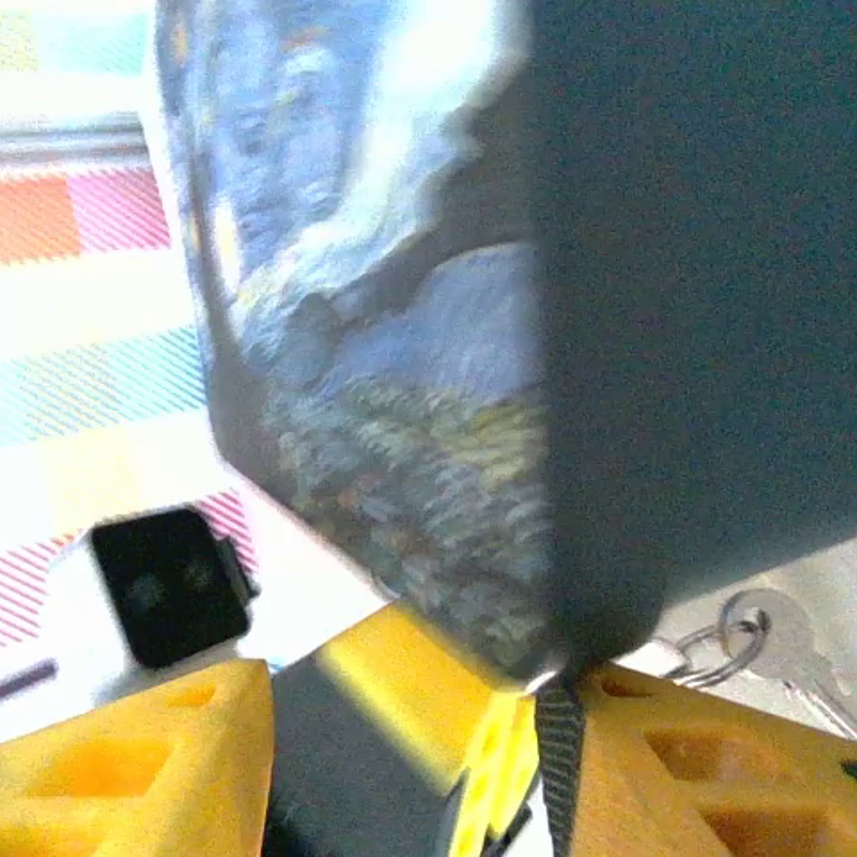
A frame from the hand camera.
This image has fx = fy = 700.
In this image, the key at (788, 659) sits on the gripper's right.
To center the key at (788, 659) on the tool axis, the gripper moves 8.0 centimeters right and 3.3 centimeters down.
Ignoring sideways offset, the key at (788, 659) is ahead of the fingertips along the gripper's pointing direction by 4.1 centimeters.
